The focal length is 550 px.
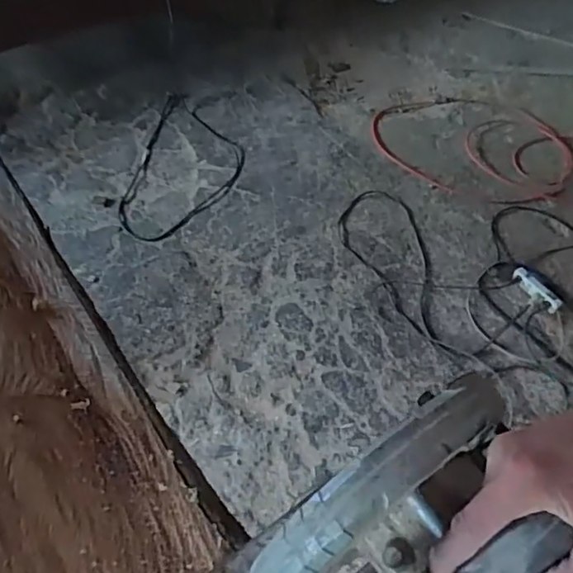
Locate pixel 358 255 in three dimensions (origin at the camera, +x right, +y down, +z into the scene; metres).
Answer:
(0.198, -0.085, 1.503)

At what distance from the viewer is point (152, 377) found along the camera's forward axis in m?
1.319

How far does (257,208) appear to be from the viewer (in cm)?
158.9

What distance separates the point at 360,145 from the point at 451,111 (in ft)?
1.243

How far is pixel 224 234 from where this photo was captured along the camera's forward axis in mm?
1552

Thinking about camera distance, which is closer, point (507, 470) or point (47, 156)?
point (507, 470)

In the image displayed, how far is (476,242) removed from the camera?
60.74 inches

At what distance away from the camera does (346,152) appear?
5.592 ft

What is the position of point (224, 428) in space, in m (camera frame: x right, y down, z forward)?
(-0.143, 0.324, 1.257)

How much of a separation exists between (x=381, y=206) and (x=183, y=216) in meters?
0.570

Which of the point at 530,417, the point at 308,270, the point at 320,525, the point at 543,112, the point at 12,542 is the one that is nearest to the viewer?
the point at 320,525

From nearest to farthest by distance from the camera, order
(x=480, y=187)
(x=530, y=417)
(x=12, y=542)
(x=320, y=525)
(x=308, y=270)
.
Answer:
(x=320, y=525)
(x=12, y=542)
(x=530, y=417)
(x=308, y=270)
(x=480, y=187)

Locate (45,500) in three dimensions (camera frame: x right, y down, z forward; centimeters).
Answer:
(-20.4, 18.1, 46.5)

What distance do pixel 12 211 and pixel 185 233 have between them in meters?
0.887

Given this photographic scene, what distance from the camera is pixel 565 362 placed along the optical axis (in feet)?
4.401

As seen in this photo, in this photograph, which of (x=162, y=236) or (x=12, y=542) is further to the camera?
(x=162, y=236)

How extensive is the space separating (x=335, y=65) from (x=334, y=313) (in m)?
1.041

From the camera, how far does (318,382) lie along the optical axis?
1301 millimetres

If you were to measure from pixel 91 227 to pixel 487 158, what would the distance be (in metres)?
1.227

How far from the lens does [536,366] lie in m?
1.335

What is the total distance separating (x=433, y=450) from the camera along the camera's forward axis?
1.161 feet

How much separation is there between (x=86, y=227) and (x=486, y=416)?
138.6cm

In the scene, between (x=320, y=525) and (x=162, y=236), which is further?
(x=162, y=236)
